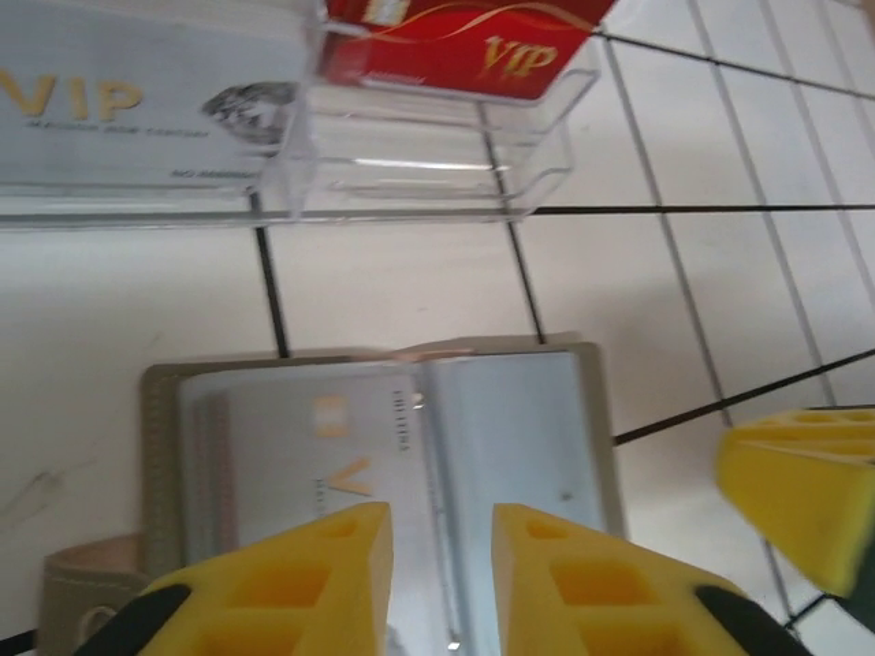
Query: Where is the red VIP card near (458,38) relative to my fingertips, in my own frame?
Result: Head 5 millimeters right, 79 millimeters up and 115 millimeters forward.
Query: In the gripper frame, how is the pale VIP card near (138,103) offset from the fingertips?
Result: In the tool frame, the offset from the fingertips to the pale VIP card near (138,103) is 71 millimeters left, 64 millimeters up and 67 millimeters forward.
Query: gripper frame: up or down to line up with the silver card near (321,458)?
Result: In the end effector's frame, the vertical direction toward the silver card near (321,458) is down.
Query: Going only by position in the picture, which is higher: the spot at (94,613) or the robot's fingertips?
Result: In the picture, the robot's fingertips appear higher than the spot at (94,613).
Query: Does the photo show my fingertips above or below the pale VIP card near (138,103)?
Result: The fingertips appear below the pale VIP card near (138,103) in the photo.
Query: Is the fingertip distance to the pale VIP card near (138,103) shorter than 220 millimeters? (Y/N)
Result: Y
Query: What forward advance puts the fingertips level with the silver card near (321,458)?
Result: 48 millimeters forward.
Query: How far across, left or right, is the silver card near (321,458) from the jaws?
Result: 33 millimeters left.
